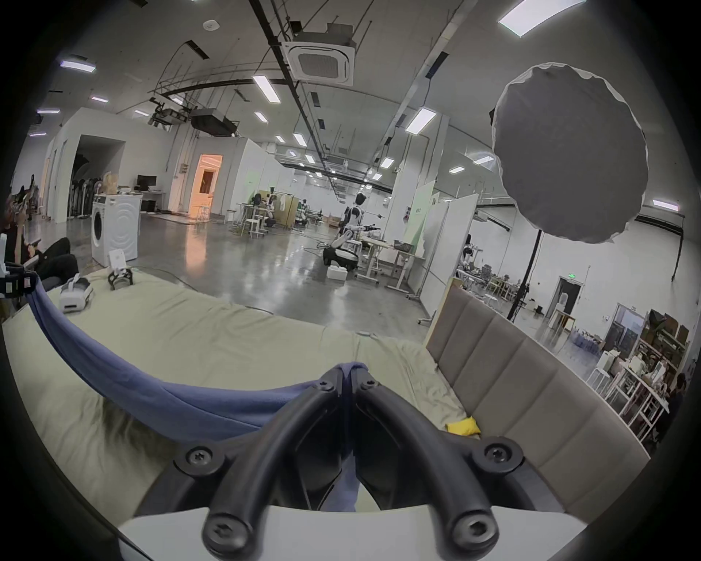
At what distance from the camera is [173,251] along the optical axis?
8.533ft

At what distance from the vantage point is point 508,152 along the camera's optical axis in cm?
58.0

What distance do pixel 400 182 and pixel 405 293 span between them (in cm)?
347.1

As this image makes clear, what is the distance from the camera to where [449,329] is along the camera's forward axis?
0.832 metres

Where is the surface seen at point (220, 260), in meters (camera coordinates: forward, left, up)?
(2.873, 2.073, 0.330)

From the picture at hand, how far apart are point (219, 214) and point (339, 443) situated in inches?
296.46

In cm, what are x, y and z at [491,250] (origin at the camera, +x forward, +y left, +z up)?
(723.9, -577.1, 126.1)

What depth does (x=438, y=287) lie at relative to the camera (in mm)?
2678

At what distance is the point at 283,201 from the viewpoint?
6.391m

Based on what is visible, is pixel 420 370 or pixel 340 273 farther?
pixel 340 273

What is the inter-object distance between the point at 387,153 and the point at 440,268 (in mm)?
5068

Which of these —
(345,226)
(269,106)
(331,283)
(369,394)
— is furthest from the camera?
(269,106)

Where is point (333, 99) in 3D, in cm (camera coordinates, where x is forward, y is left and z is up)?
(484.1, 54.3, 565.8)

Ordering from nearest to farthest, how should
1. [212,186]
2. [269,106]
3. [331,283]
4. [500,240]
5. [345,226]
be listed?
[331,283], [345,226], [269,106], [212,186], [500,240]

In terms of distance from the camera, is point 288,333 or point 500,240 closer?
point 288,333

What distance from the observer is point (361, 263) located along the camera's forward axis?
4.681 metres

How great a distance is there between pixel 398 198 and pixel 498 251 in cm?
496.9

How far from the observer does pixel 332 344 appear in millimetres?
841

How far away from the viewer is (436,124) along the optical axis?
15.306 ft

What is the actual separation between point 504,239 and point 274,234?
8426mm

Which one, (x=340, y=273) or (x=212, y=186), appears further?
(x=212, y=186)

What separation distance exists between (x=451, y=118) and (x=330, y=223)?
506.0 centimetres

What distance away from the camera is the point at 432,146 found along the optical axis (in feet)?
16.141
